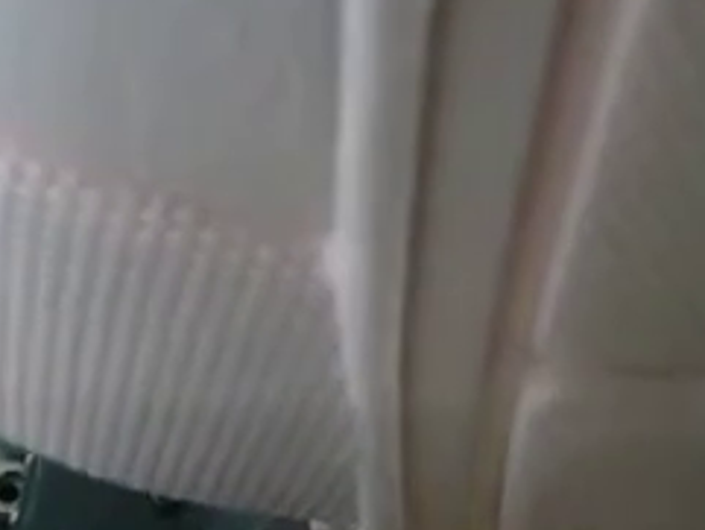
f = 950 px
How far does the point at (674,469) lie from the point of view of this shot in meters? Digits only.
0.061
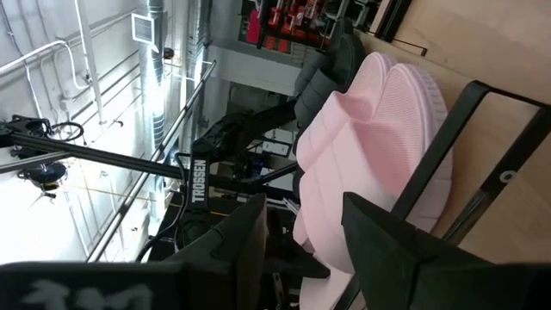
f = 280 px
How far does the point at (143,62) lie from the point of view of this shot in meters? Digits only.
4.280
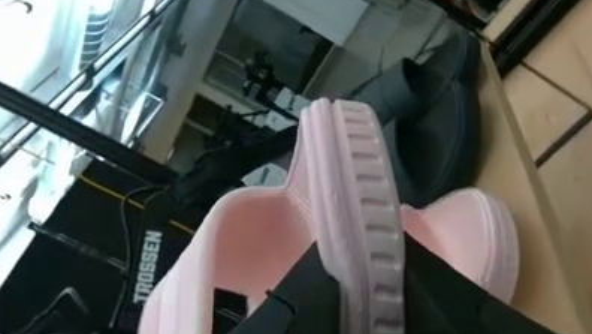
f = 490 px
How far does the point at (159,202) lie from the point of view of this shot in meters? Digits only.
0.676
